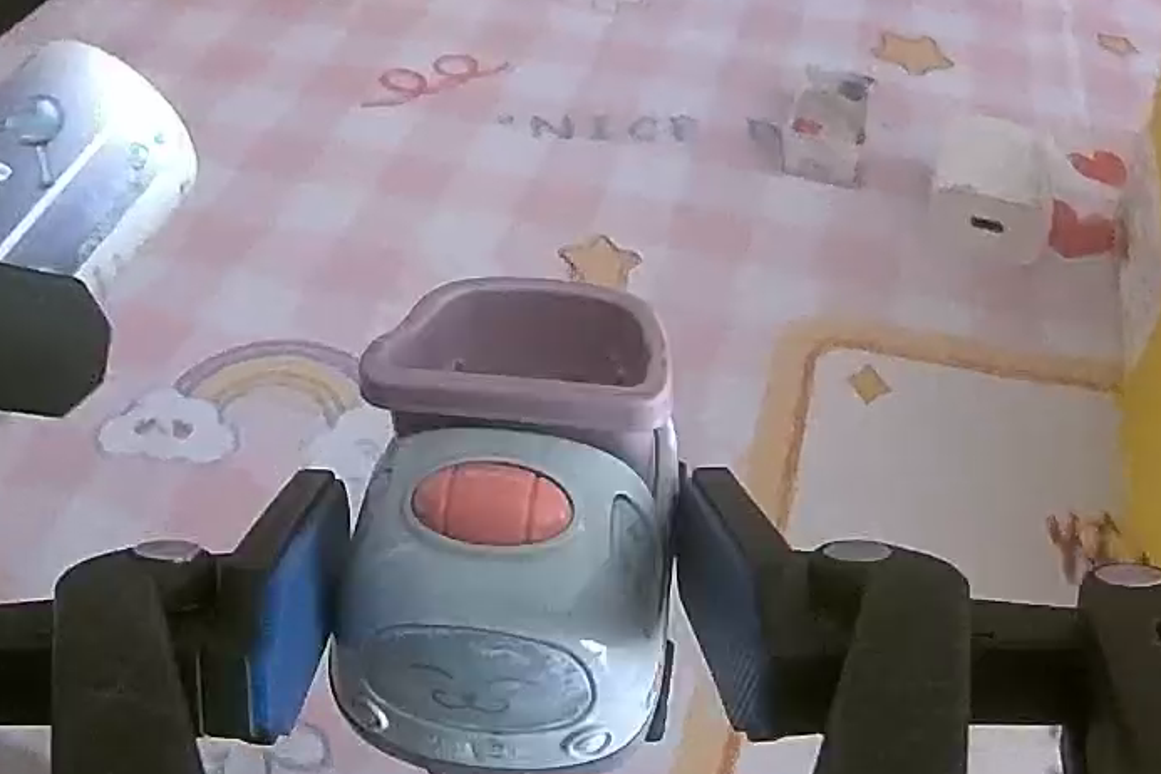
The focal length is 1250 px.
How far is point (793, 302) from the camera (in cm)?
38.9
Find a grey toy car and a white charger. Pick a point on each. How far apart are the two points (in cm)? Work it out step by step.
Grey toy car: at (495, 592), depth ≈ 11.7 cm
White charger: at (990, 180), depth ≈ 40.0 cm
Difference in the image plane ≈ 17.1 cm
Depth difference = 40.0 − 11.7 = 28.3 cm
Straight-line distance = √(difference in the image plane² + depth difference²) = √(17.1² + 28.3²) = 33.1 cm
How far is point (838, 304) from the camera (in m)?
0.389
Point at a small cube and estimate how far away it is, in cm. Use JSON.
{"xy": [826, 126], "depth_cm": 44.3}
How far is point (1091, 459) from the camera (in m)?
0.332
